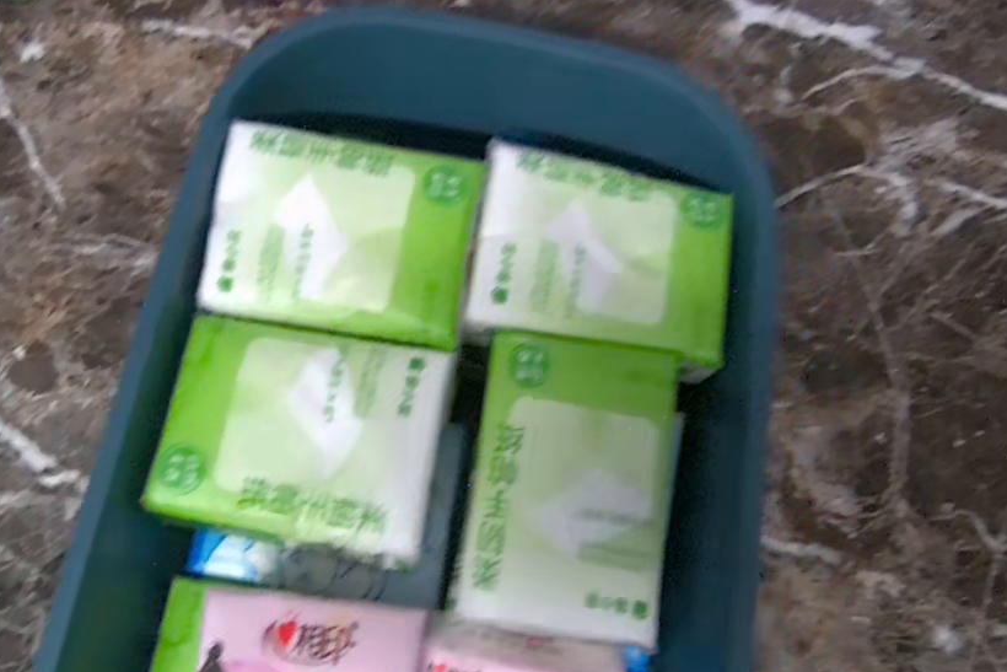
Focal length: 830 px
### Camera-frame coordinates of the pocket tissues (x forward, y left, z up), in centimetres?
(22.6, 4.7, 3.4)

